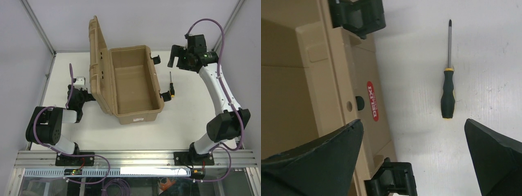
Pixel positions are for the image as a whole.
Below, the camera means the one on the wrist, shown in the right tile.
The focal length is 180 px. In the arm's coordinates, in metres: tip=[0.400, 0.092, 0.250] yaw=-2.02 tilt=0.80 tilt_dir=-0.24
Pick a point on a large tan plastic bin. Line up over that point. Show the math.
Large tan plastic bin: pixel (340, 61)
Where the gripper would land: (439, 96)
Gap right in the image ≈ -0.112 m
Gap up in the image ≈ 0.059 m
Image right, in the arm's axes = (cos(yaw), sin(yaw)) = (cos(-2.02), sin(-2.02)) = (-0.434, -0.901)
Image up, in the arm's axes = (-sin(yaw), cos(yaw)) = (0.901, -0.434)
Move = gap right * image right + gap up * image up = -0.112 * (-0.434, -0.901) + 0.059 * (0.901, -0.434) = (0.102, 0.075) m
Target = tip + move = (0.400, 0.092) + (0.102, 0.075) = (0.502, 0.167) m
Length of the move = sqrt(0.102^2 + 0.075^2) = 0.127 m
Already lined up (within 0.02 m)? 0.127 >= 0.02, so no
